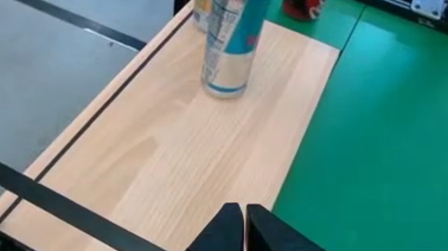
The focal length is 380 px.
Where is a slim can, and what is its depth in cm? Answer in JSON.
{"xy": [230, 31], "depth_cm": 37.0}
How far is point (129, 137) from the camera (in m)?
0.389
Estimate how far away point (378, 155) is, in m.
0.478
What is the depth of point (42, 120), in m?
1.383
